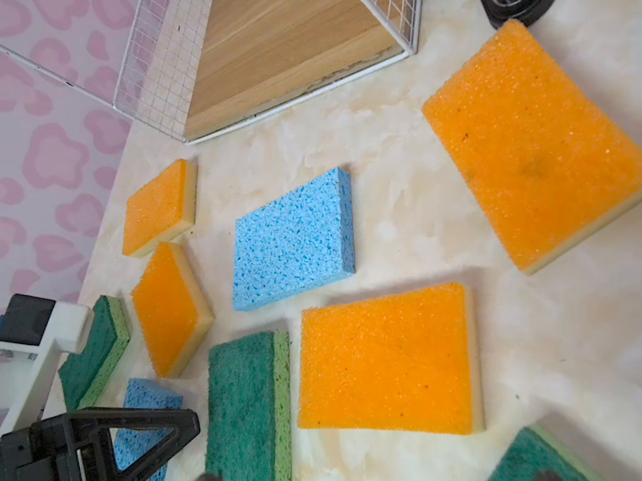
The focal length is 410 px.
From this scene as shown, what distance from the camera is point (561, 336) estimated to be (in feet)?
0.596

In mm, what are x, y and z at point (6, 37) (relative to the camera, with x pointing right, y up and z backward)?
(-415, 254, -628)

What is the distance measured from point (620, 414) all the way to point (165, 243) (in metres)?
0.408

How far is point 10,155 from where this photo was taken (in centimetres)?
64.1

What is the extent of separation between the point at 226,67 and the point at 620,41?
36.2cm

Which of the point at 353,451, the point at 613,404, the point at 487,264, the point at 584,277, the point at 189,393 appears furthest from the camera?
the point at 189,393

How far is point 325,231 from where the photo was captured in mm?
292

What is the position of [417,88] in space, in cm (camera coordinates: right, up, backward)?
(6.8, 9.8, -28.5)

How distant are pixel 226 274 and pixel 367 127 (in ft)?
0.592

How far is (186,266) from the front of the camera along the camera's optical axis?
430 mm

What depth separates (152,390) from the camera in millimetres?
397

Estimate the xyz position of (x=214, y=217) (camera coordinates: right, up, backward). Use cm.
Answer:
(-10.2, 2.0, -42.8)

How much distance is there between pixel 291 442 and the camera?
28.6 centimetres

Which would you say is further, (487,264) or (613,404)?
(487,264)

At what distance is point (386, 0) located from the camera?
306 millimetres

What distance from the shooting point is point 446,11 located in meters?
0.283

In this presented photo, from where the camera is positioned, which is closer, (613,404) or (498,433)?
(613,404)

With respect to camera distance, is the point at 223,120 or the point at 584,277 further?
the point at 223,120

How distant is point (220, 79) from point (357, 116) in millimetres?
199

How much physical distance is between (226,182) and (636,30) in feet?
1.131

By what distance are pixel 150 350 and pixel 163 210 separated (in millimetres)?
138

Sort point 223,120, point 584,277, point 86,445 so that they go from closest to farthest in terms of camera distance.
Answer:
point 584,277 → point 86,445 → point 223,120

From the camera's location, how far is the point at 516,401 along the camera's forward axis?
18.9 cm
